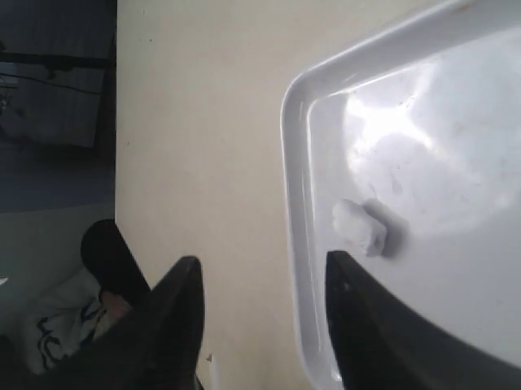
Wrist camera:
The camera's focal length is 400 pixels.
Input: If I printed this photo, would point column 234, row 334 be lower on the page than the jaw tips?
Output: yes
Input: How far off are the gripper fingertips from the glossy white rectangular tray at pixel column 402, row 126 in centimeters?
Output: 10.2 centimeters
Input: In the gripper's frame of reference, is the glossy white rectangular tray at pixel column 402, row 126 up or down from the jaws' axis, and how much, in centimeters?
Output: up: 3.3 centimeters
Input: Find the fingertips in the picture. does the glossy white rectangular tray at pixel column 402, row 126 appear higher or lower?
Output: higher
